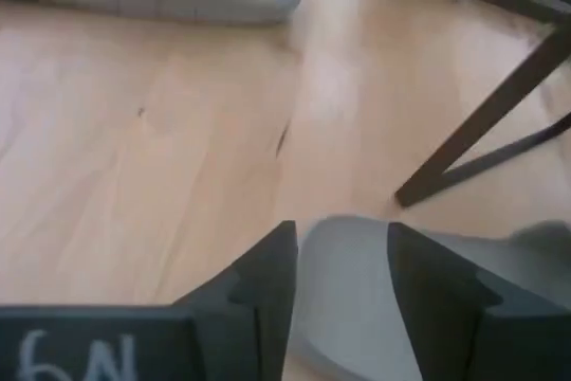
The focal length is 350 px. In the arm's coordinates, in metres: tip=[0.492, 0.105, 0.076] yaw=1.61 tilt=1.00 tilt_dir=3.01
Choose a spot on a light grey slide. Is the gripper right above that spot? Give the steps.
Light grey slide: pixel (550, 258)
Spot straight below the gripper: (295, 308)
Offset right in the picture ≈ 0.133 m
Offset up in the picture ≈ 0.027 m
Picture right, in the arm's axes = (cos(yaw), sin(yaw)) = (cos(1.61), sin(1.61)) = (-0.039, 0.999)
Picture up, in the arm's axes = (-sin(yaw), cos(yaw)) = (-0.999, -0.039)
Move = offset right × picture right + offset up × picture up = 0.133 × (-0.039, 0.999) + 0.027 × (-0.999, -0.039) = (-0.032, 0.132) m
Goal = tip + move = (0.492, 0.105) + (-0.032, 0.132) = (0.460, 0.237) m
Length of the move = √((-0.032)² + 0.132²) = 0.136 m
Lined up (within 0.02 m)? 0.136 ≥ 0.02, so no
